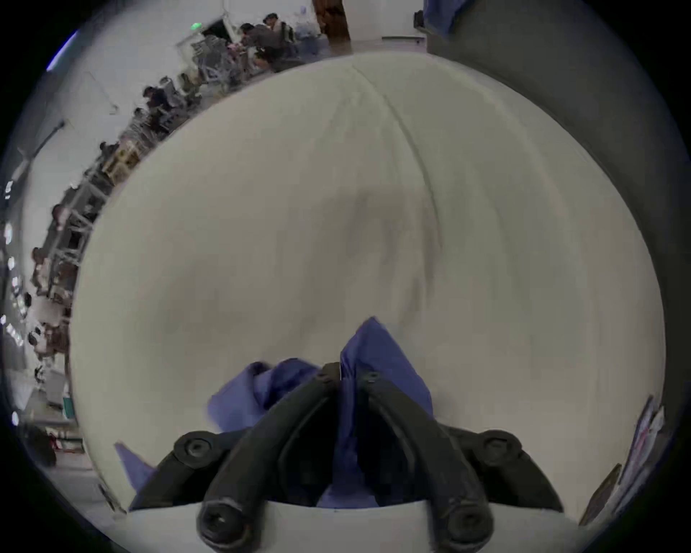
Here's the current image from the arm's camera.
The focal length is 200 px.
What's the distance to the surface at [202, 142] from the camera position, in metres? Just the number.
0.352
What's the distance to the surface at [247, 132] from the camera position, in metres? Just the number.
0.333
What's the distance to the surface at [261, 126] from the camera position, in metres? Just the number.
0.331
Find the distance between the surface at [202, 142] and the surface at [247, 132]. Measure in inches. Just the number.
5.9
